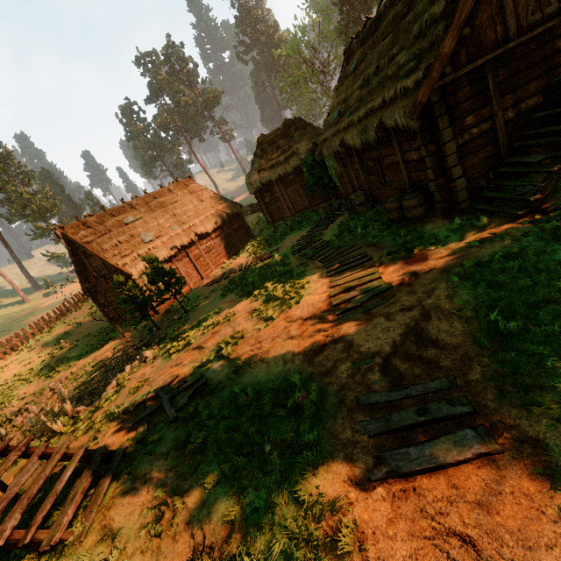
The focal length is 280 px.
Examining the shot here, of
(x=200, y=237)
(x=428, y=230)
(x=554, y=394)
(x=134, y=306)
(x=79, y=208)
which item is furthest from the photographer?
(x=79, y=208)

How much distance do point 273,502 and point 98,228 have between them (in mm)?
21636

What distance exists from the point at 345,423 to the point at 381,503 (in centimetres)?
108

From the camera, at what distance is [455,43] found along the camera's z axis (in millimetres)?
7367

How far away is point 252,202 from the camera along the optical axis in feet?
170

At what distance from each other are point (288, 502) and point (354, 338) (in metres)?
3.04

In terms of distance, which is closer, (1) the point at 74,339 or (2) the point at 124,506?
(2) the point at 124,506

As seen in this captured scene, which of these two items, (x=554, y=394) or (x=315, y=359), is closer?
(x=554, y=394)

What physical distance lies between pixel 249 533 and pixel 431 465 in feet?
7.32

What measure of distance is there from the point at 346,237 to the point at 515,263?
7179 millimetres

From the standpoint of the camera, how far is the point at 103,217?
816 inches

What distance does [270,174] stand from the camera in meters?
21.3

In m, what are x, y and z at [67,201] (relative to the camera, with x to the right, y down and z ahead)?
(-52.38, -19.55, 69.12)

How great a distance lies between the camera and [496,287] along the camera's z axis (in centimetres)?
486

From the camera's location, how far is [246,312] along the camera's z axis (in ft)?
32.4

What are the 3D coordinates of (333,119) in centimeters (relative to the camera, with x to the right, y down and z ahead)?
(297, -900, 1569)

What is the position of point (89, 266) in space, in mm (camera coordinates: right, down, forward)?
(-14210, -1013, 20906)

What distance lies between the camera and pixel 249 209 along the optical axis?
36.4 m

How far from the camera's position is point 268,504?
11.2 ft

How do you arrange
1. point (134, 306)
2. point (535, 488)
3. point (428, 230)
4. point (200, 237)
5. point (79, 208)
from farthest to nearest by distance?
1. point (79, 208)
2. point (200, 237)
3. point (134, 306)
4. point (428, 230)
5. point (535, 488)

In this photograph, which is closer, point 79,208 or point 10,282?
point 10,282

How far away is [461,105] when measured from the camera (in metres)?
8.07

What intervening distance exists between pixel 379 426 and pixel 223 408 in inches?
124
